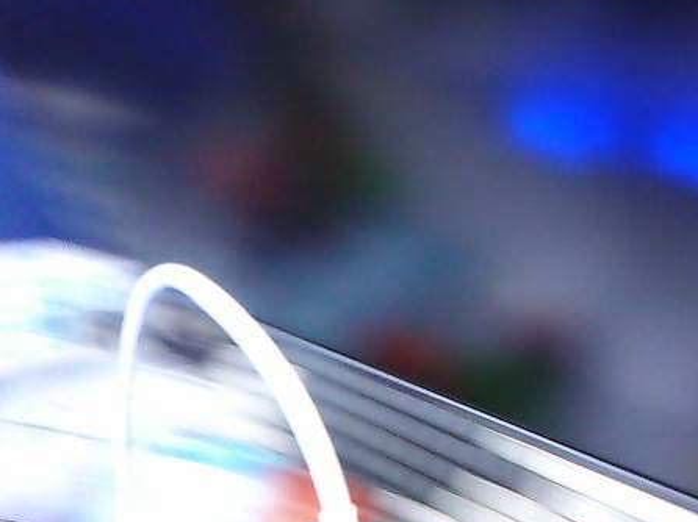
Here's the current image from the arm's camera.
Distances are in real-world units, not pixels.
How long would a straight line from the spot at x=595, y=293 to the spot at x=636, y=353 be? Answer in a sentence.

The segment joining the spot at x=595, y=293 and the spot at x=636, y=353 has a length of 4.0 centimetres.

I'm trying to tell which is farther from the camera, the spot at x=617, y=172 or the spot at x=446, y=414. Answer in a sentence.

Between the spot at x=446, y=414 and the spot at x=617, y=172, the one that lies farther from the camera is the spot at x=446, y=414.

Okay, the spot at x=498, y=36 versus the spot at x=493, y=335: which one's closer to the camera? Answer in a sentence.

Of the spot at x=498, y=36 and the spot at x=493, y=335, the camera is closer to the spot at x=498, y=36.

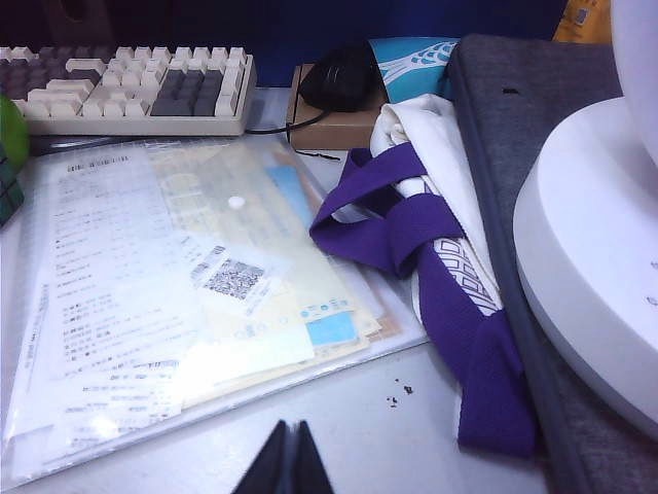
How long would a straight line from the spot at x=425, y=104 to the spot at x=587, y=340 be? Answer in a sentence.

The segment joining the spot at x=425, y=104 and the spot at x=587, y=340 has a length of 24.2 centimetres.

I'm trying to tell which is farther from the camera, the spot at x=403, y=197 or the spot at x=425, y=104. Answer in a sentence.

Between the spot at x=425, y=104 and the spot at x=403, y=197, the one that lies farther from the camera is the spot at x=425, y=104.

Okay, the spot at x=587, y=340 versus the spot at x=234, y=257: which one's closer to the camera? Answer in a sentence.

Of the spot at x=587, y=340 and the spot at x=234, y=257, the camera is closer to the spot at x=587, y=340.

